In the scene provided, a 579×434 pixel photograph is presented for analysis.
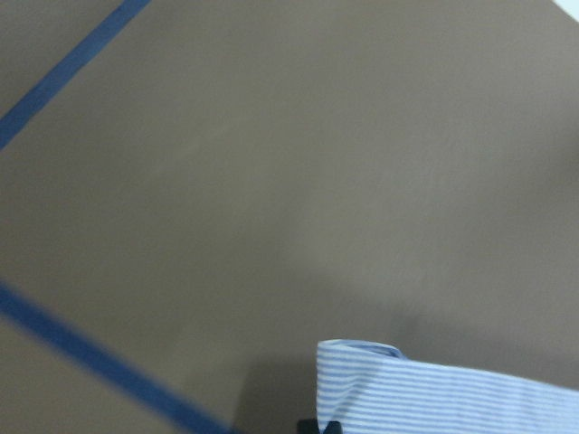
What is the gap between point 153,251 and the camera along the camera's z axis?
0.658 feet

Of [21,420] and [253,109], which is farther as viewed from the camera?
[253,109]

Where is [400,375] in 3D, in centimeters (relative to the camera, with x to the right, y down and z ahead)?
(5.2, 7.4, 19.9)

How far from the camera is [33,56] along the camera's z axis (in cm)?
21.3

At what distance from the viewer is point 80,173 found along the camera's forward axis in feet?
0.662

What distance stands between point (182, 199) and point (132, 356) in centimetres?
7.8

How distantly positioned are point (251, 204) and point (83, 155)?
3.37 inches

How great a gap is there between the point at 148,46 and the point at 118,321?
15.1 cm

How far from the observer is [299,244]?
22.6 centimetres

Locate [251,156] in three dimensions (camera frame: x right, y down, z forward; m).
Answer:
(-0.022, -0.035, 0.234)

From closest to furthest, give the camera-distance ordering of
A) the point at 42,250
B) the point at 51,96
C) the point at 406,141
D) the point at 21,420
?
the point at 21,420
the point at 42,250
the point at 51,96
the point at 406,141

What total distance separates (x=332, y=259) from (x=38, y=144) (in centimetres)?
15.7

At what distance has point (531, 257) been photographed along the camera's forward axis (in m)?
0.275

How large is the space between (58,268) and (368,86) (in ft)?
0.693

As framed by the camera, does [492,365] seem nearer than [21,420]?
No

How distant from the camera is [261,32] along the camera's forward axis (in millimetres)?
265

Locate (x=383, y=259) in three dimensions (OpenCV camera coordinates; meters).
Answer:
(0.053, 0.023, 0.239)

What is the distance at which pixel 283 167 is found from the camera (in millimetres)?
238

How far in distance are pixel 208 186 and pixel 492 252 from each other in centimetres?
18.1

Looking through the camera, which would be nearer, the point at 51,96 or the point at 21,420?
the point at 21,420

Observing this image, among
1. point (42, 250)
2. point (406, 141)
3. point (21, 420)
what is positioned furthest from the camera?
point (406, 141)

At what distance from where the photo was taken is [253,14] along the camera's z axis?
0.879ft

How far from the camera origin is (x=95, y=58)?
0.224 meters
